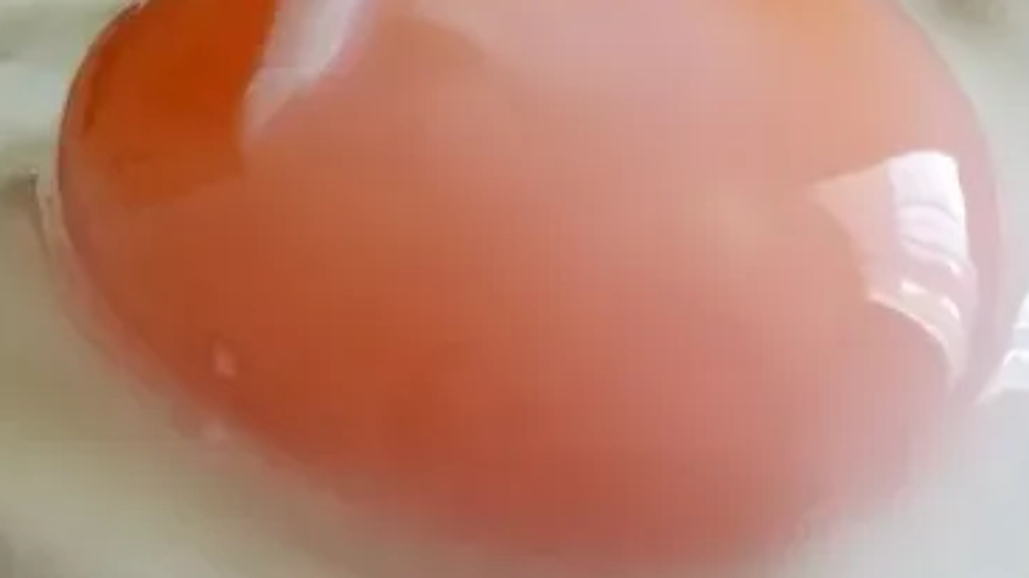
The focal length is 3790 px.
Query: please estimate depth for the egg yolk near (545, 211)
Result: 0.163 meters
